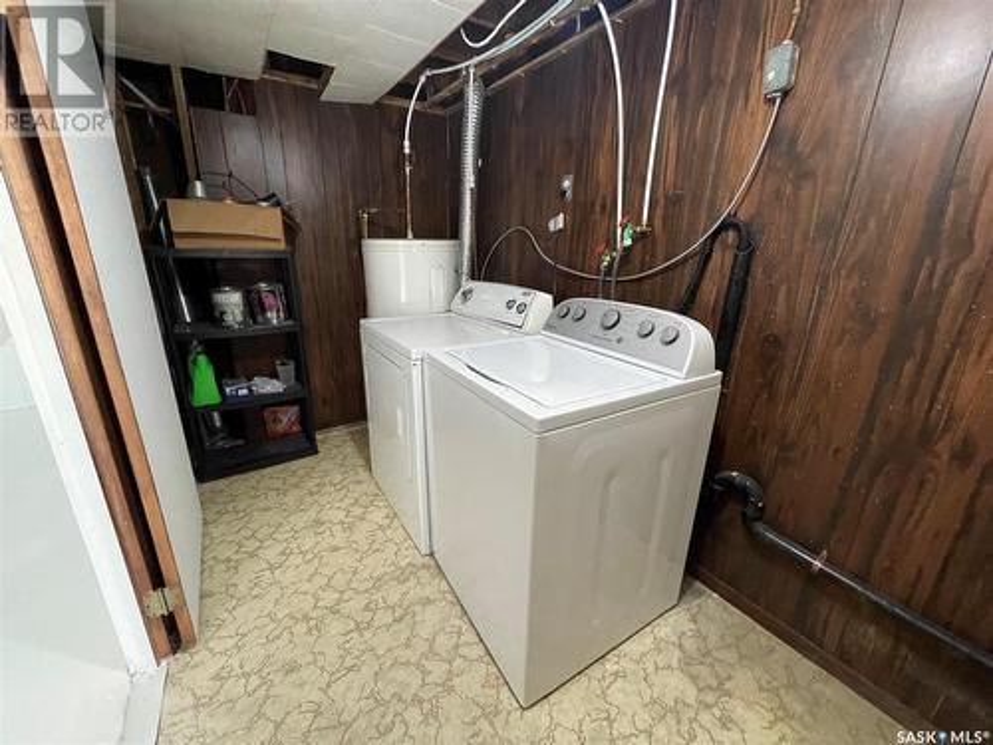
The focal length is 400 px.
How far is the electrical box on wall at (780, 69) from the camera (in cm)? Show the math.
Edges: (785, 39), (776, 97)
Physical span ≈ 16.0 cm
Span in pixels = √((785 − 776)² + (97 − 39)²) = 59 px
Depth = focal length × physical span / span in pixels = 400 × 16.0 / 59 = 108.5 cm
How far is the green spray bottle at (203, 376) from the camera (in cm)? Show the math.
Edges: (200, 344), (204, 408)
Physical span ≈ 34.3 cm
Span in pixels = √((204 − 200)² + (408 − 344)²) = 64 px
Depth = focal length × physical span / span in pixels = 400 × 34.3 / 64 = 214.4 cm
